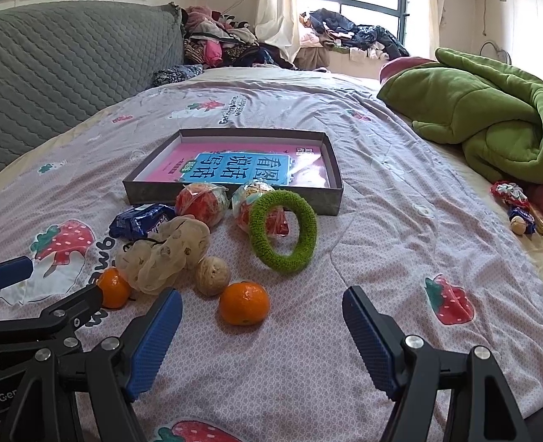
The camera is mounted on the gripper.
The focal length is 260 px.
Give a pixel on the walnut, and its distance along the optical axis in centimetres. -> column 212, row 276, 21.1 centimeters
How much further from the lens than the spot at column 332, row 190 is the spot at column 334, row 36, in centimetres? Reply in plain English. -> The spot at column 334, row 36 is more remote from the camera than the spot at column 332, row 190 by 199.3 centimeters.
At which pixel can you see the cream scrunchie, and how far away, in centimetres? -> column 161, row 253, 17.9 centimeters
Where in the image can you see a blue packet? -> column 140, row 219
